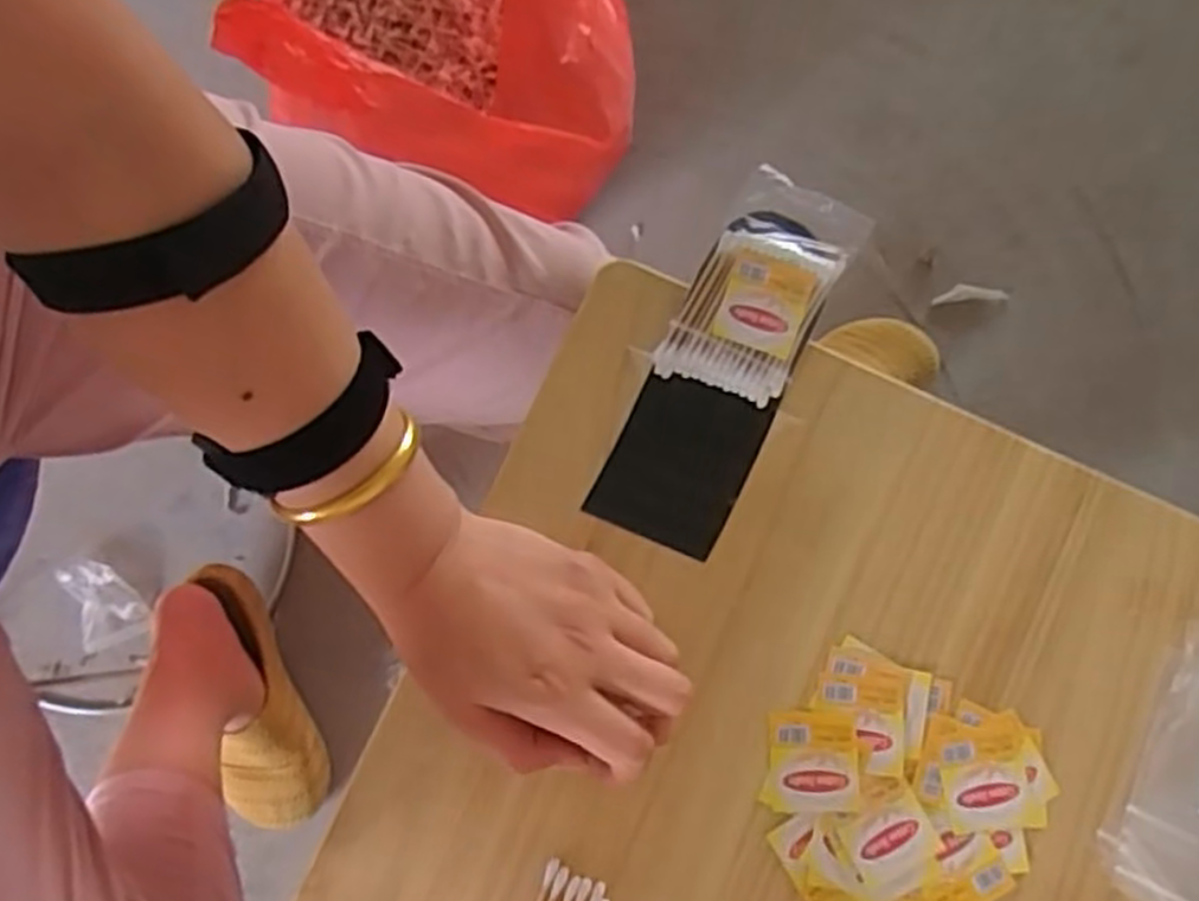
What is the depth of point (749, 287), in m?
0.444
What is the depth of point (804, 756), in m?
0.422
